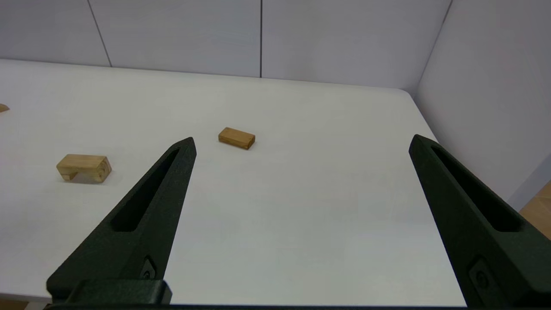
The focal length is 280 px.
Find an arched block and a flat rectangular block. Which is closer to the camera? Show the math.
Arched block: at (84, 168), depth ≈ 38.1 cm
Flat rectangular block: at (236, 137), depth ≈ 47.4 cm
Depths: 38.1 < 47.4
Closer: arched block
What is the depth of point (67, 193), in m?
0.383
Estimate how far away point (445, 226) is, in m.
0.095
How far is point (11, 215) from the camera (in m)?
0.352
